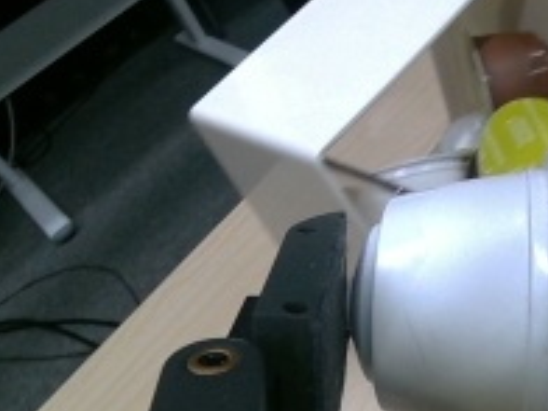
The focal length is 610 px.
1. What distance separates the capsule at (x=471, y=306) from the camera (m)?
about 0.082m
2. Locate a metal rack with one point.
not in this picture
